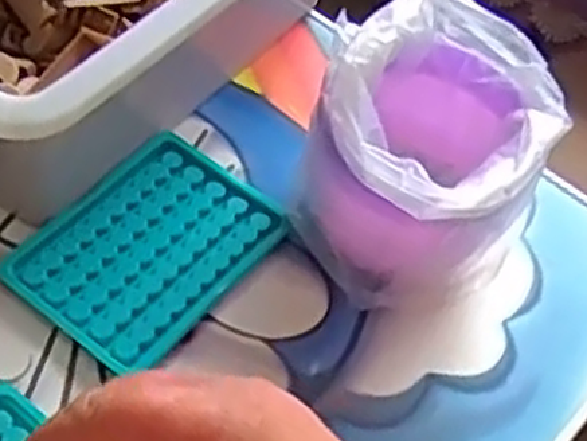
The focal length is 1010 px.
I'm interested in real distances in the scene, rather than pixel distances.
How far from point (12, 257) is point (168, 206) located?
86 millimetres

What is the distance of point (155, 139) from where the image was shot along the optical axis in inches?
22.06

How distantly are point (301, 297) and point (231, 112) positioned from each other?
132 mm

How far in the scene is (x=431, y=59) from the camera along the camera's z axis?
1.739 ft

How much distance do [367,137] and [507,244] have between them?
0.493 ft

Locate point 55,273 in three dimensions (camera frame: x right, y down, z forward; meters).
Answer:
(-0.119, 0.027, 0.503)

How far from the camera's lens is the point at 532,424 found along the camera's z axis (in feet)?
1.623

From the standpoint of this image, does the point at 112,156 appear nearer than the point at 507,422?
No

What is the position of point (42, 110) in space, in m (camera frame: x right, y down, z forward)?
(-0.106, -0.046, 0.419)

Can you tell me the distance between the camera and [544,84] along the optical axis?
0.491m

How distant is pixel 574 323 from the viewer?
53.2 centimetres

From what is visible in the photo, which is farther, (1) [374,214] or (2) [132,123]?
(2) [132,123]

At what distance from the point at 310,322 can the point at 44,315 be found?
0.433 ft

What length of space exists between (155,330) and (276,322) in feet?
0.201

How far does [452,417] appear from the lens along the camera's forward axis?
1.613ft

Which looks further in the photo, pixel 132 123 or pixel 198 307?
pixel 132 123

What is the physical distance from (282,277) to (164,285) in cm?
6.3

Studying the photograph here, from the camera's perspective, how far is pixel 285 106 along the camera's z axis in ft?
1.969

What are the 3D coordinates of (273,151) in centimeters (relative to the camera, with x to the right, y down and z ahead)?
(-1.2, -4.0, 58.0)

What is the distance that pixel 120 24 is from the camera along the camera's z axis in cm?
46.9

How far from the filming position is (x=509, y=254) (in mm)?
556
